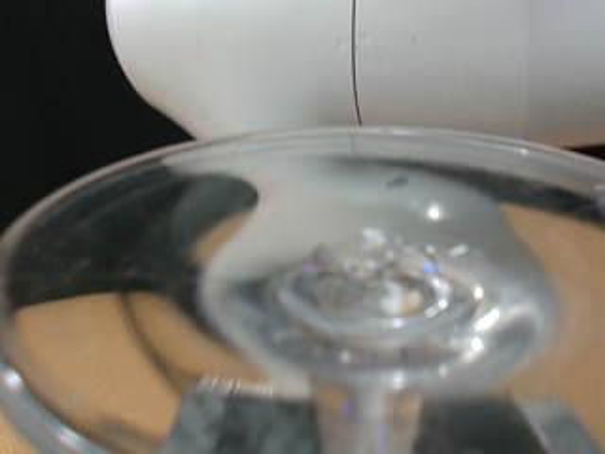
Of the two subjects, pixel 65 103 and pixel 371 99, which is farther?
pixel 65 103

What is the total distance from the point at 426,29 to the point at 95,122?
39.3cm

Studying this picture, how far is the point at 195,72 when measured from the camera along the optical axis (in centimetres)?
23.8

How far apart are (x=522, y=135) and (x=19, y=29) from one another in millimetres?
451

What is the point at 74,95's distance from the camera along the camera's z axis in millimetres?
520

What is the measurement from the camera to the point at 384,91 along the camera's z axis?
23.3 centimetres

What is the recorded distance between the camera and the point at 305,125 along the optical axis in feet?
0.792

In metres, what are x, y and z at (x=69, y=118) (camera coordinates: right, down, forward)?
(-0.221, -0.098, 0.528)

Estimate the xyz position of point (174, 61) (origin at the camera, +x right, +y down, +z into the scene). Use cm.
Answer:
(-5.6, -6.7, 23.8)

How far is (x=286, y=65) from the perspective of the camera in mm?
230

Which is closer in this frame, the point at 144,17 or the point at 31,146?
the point at 144,17

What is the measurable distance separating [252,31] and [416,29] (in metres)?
0.063

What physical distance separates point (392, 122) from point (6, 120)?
1.423 feet

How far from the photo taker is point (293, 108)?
0.782ft

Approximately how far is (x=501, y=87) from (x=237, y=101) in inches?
4.19

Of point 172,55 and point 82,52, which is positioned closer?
point 172,55

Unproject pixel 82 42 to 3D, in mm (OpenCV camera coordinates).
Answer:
(-201, -160, 508)

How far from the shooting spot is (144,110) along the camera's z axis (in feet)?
1.739

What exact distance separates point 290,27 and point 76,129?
37.2 centimetres

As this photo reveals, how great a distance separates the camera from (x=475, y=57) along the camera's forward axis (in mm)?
224

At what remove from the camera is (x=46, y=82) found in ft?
1.695
